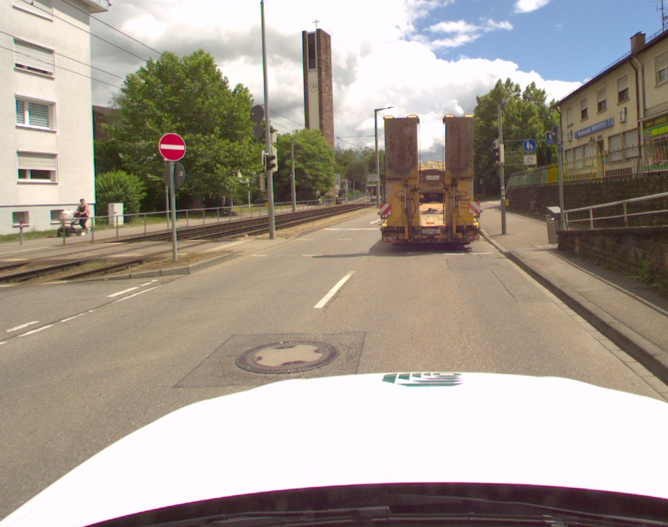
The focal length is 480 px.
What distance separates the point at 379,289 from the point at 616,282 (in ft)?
11.6

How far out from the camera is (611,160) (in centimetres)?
2542

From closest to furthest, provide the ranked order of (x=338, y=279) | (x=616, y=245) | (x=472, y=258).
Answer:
(x=616, y=245) < (x=338, y=279) < (x=472, y=258)

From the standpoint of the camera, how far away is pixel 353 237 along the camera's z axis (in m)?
17.0

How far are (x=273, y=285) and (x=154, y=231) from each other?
18.8 m

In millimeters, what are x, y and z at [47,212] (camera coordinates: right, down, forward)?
(-13754, -2704, 26513)

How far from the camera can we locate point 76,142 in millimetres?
27640

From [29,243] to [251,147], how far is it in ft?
68.8

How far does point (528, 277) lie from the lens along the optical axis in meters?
7.99

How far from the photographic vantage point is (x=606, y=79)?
2489 centimetres

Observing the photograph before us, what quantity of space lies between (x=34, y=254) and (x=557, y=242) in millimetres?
14745

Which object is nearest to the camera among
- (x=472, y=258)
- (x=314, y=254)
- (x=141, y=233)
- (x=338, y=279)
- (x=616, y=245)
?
(x=616, y=245)

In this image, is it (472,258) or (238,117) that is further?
(238,117)

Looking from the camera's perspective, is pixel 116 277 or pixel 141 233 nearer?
pixel 116 277

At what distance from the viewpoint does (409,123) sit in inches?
451

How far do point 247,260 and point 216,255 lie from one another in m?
0.69

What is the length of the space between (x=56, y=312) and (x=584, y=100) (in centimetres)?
3166

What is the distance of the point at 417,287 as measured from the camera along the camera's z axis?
25.2 feet

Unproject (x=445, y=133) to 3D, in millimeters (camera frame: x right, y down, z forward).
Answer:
(2771, -3149, 11339)

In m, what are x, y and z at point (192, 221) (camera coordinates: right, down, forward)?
(-9.01, -2.97, 34.09)

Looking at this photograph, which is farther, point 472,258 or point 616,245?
point 472,258

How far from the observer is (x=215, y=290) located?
8365 mm

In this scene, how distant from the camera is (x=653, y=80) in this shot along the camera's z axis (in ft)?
64.2
